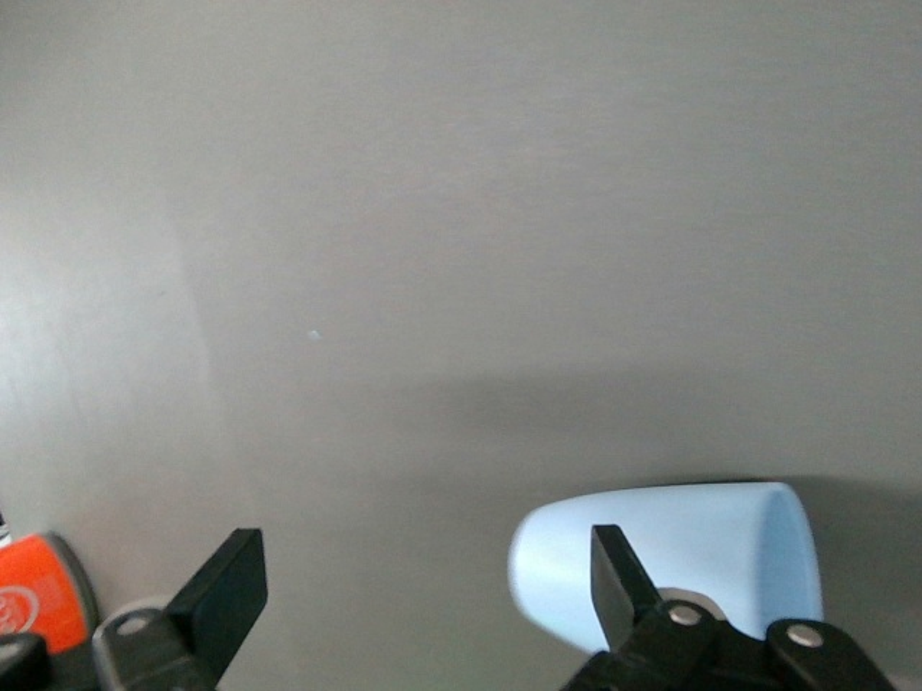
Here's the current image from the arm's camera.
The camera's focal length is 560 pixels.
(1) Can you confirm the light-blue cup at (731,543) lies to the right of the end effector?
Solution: Yes
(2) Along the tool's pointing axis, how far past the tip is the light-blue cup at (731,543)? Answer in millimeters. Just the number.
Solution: 22
